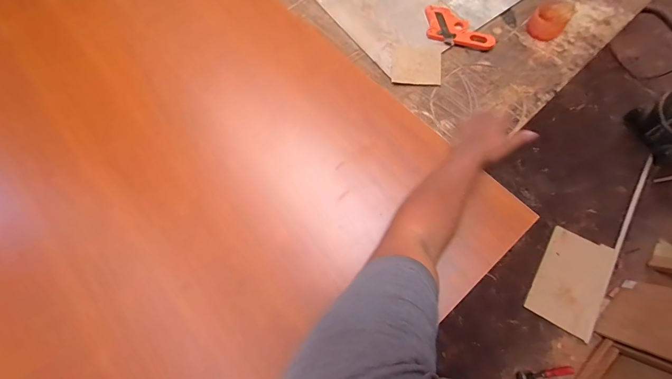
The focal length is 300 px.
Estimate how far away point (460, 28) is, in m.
0.71
